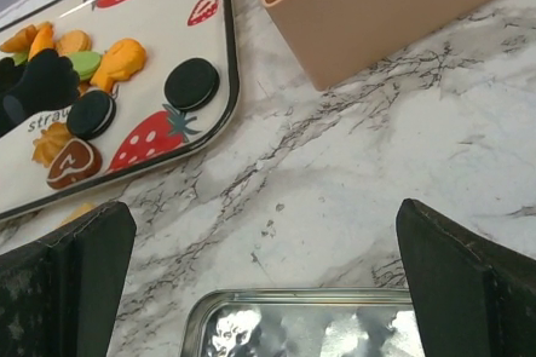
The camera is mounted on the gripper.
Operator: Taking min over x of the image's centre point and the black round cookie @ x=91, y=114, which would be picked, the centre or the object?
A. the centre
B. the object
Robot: B.
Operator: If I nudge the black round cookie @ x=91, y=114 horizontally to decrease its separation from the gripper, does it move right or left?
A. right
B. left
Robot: A.
